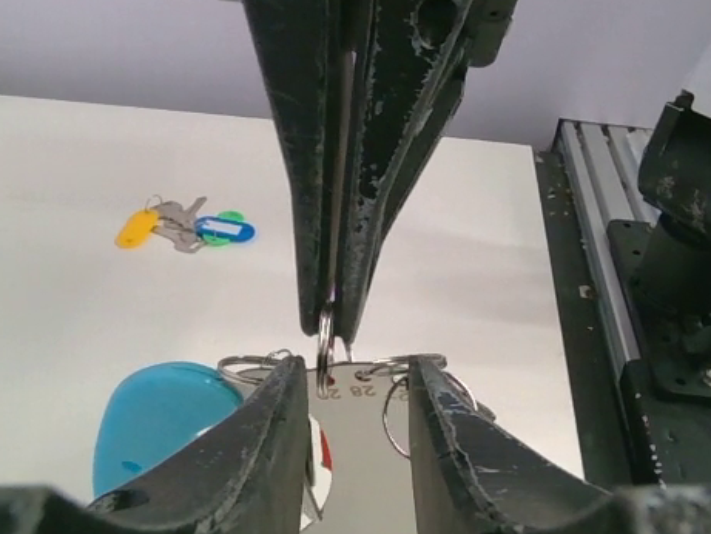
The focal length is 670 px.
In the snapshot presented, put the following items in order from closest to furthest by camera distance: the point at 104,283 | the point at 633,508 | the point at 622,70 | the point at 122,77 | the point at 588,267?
the point at 633,508 < the point at 104,283 < the point at 588,267 < the point at 622,70 < the point at 122,77

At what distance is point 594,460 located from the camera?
38.0 cm

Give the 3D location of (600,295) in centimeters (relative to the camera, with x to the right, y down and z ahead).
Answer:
(18.5, 2.2, 49.8)

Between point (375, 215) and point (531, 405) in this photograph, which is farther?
point (531, 405)

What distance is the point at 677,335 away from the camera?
0.438m

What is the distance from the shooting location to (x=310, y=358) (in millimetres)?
426

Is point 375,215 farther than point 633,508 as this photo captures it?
Yes

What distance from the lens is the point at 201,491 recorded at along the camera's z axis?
7.4 cm

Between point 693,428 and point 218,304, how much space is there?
0.314 m

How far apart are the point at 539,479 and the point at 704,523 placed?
0.049 m

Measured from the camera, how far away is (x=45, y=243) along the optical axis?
518 mm

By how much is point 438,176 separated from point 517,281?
0.541 feet

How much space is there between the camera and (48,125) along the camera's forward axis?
682mm

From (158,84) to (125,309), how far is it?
398mm

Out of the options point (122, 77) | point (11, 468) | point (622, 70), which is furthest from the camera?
point (122, 77)

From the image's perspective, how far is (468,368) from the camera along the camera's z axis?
42.8cm

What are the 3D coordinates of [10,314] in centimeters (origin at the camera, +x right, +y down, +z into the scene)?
(-23.3, 3.2, 45.0)

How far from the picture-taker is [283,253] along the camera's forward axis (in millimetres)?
517

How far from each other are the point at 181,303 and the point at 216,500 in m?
0.409

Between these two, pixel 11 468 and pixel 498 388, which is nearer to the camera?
pixel 11 468

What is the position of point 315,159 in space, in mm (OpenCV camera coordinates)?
(-8, -22, 138)

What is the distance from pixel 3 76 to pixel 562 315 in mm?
692

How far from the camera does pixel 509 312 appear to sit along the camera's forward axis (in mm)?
475
